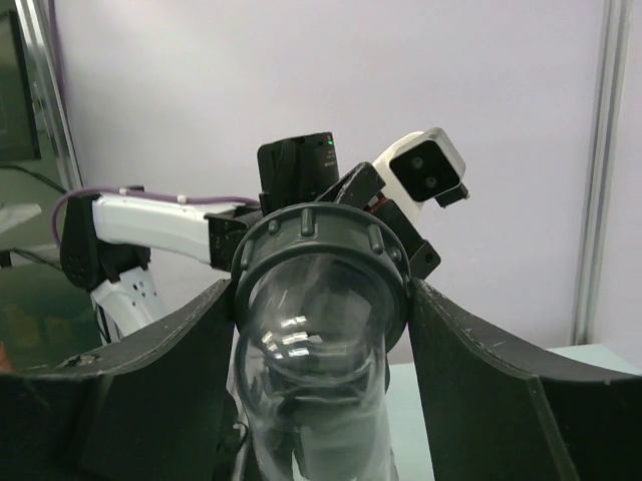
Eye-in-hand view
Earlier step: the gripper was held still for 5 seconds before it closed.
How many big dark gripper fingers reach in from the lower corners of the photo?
There are two dark gripper fingers.
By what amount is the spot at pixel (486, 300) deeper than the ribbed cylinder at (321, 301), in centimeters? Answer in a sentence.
The range offset of the spot at pixel (486, 300) beyond the ribbed cylinder at (321, 301) is 73 cm.
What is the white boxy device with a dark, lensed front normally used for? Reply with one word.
Imaging
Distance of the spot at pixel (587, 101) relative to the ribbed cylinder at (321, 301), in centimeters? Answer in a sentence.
The vector from the ribbed cylinder at (321, 301) to the spot at pixel (587, 101) has a length of 87 cm.
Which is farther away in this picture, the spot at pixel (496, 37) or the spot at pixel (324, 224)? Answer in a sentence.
Between the spot at pixel (496, 37) and the spot at pixel (324, 224), the more distant from the lens is the spot at pixel (496, 37).
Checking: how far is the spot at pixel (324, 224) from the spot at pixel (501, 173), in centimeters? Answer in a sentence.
A straight line from the spot at pixel (324, 224) to the spot at pixel (501, 173) would be 76 cm long.
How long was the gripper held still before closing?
5 seconds
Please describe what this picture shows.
A gripper's dark fingers are around a clear, rounded object with a dark ribbed ring on top, with a white and black robot arm and a pale wall behind it.
